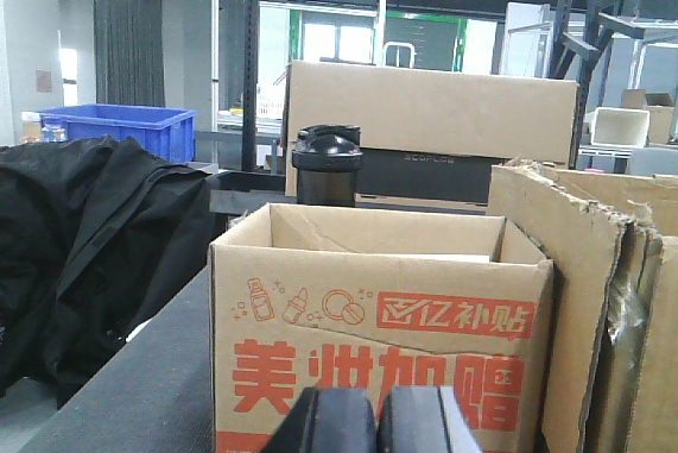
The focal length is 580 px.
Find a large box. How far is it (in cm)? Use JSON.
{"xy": [323, 300], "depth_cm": 32.1}
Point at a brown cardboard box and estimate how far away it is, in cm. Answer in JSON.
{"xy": [407, 109], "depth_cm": 100.4}
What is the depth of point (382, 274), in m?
0.31
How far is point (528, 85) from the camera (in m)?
1.03
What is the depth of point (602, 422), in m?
0.28
